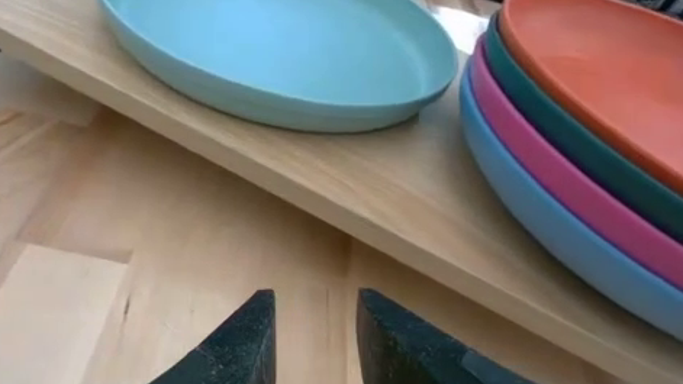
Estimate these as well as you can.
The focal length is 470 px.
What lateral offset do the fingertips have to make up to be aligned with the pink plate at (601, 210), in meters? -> 0.084 to the right
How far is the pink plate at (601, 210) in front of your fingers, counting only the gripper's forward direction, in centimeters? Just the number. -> 3.5
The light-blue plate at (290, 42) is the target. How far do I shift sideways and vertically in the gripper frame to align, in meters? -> 0.006 to the left, 0.058 up
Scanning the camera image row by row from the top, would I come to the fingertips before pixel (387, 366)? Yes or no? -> yes
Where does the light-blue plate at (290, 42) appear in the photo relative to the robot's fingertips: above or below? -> above
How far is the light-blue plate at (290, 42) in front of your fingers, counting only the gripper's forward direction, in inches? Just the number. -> 7.0
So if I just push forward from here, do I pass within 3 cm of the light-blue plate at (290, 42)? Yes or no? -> no
